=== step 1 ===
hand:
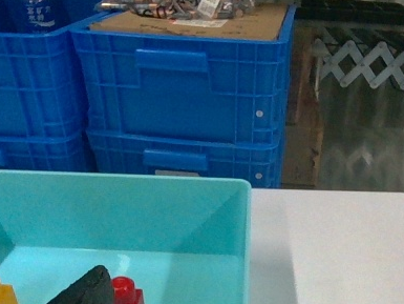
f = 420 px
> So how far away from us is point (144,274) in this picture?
approximately 460 millimetres
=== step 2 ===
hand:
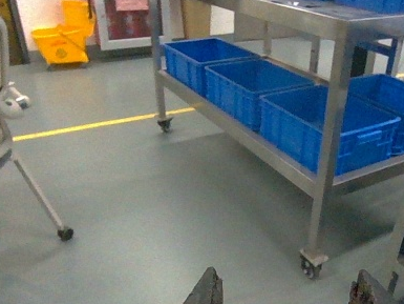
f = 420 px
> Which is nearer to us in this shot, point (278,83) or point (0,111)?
point (0,111)
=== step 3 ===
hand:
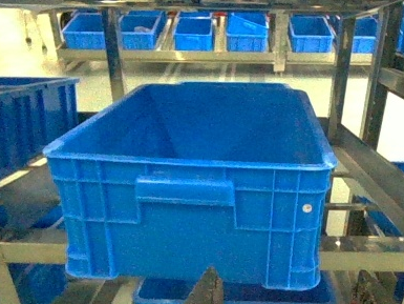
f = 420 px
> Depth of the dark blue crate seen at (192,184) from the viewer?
approximately 449 millimetres
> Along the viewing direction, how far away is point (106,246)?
approximately 507 millimetres
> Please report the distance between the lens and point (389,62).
approximately 1126 millimetres
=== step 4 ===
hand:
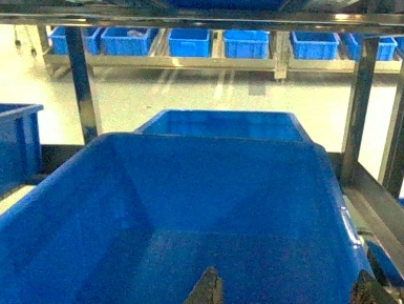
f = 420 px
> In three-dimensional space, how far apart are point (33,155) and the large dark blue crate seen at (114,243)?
approximately 556 millimetres
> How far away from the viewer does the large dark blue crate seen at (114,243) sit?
approximately 648 millimetres
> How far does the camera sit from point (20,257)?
approximately 407 millimetres
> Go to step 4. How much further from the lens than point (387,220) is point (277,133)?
approximately 268 millimetres
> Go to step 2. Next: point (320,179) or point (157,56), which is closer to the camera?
point (320,179)
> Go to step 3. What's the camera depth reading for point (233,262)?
approximately 493 millimetres
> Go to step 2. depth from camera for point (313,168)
approximately 1411 millimetres
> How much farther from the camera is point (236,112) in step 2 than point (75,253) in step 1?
1328 millimetres
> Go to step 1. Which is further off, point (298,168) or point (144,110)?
point (298,168)
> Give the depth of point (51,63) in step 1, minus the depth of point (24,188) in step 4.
-461 millimetres
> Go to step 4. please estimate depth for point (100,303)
approximately 527 millimetres
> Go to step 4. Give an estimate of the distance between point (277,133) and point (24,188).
approximately 649 millimetres
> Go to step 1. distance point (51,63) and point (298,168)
approximately 703 millimetres
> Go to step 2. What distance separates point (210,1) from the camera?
approximately 1780 millimetres
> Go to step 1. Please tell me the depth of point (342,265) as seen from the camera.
approximately 471 millimetres
